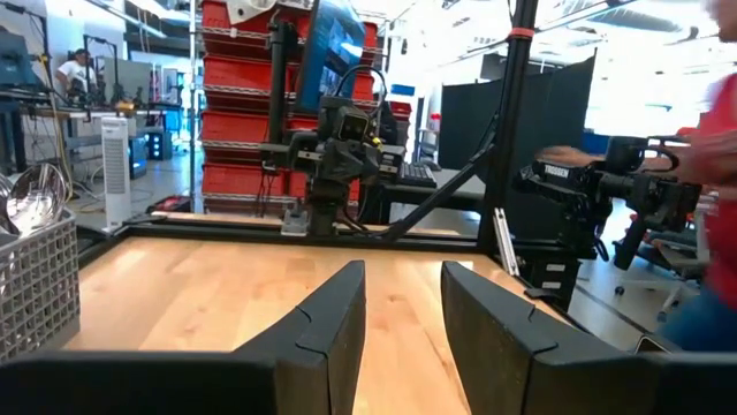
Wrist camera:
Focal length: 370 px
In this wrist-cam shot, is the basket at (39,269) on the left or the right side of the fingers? left
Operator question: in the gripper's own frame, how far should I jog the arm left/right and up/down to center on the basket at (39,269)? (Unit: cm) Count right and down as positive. [-31.6, 11.0]
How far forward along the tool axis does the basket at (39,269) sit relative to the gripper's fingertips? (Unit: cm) 20.3
